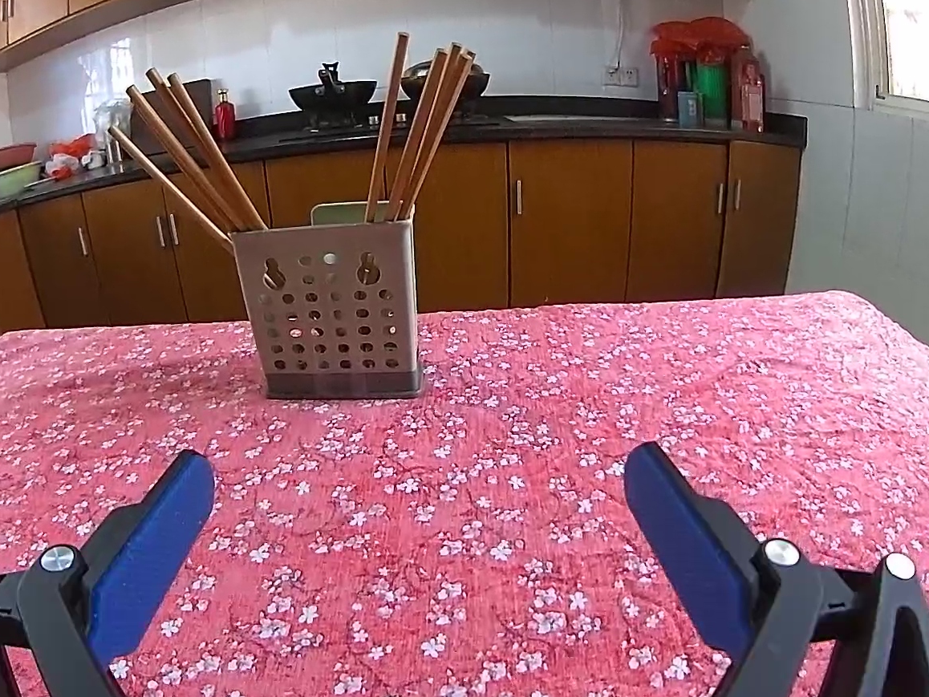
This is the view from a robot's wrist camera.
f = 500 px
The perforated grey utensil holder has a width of 13.0 centimeters.
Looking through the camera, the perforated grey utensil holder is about 35.9 centimeters away.
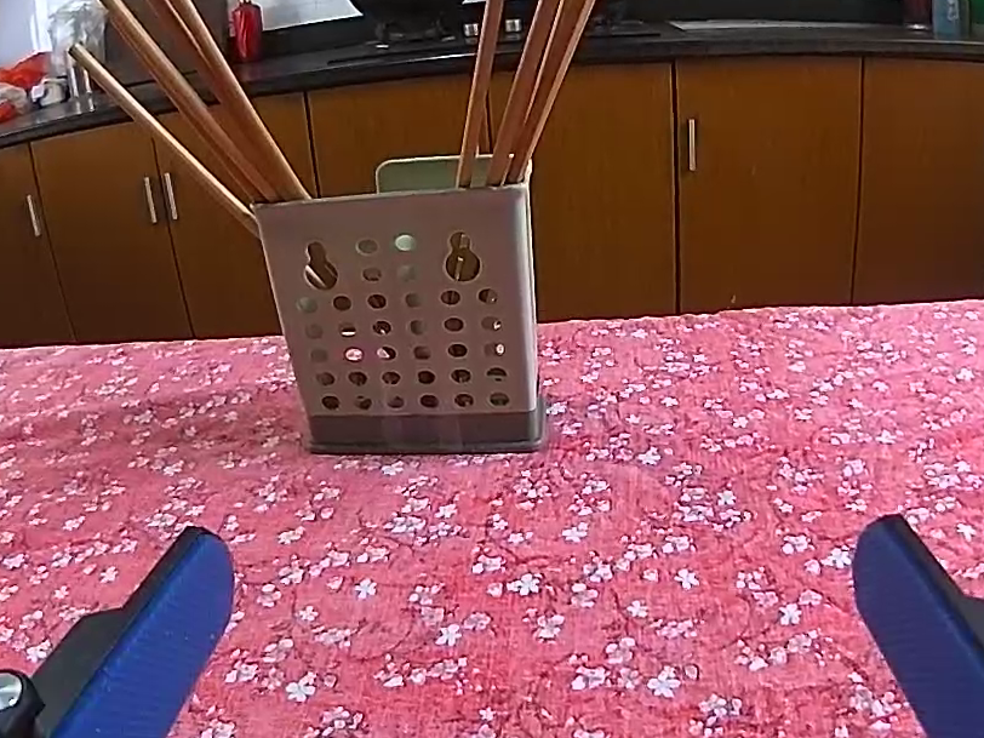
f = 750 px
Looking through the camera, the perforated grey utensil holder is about 35.6 centimeters away.
